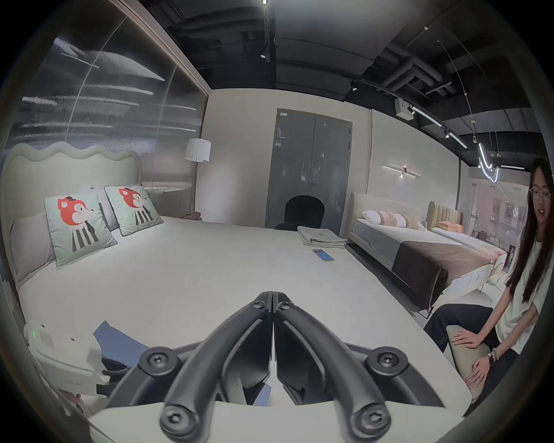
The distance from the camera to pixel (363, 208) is nine feet.
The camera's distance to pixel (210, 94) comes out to eight feet.
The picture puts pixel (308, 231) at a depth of four feet.
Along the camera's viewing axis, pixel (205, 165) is nine feet out.
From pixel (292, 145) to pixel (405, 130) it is nine feet.
